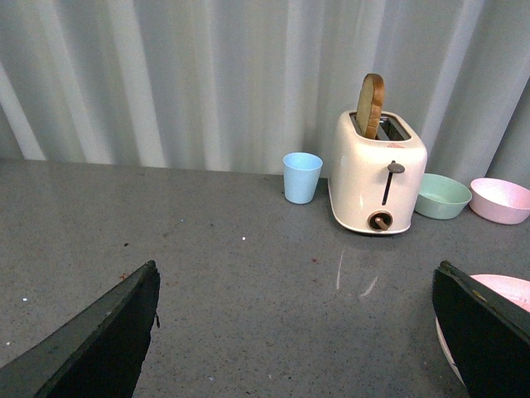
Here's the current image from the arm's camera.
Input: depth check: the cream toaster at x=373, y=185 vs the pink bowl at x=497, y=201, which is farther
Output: the pink bowl
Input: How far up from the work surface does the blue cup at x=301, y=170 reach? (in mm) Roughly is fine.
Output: ~81mm
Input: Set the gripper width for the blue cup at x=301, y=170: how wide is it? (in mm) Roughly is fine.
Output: ~66mm
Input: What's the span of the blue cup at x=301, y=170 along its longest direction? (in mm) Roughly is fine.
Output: ~106mm
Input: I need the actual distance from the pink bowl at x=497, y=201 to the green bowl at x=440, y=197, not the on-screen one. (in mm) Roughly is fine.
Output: ~117mm
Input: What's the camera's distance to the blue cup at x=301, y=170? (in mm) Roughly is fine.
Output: ~620mm
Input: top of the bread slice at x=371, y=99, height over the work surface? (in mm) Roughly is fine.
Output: ~244mm
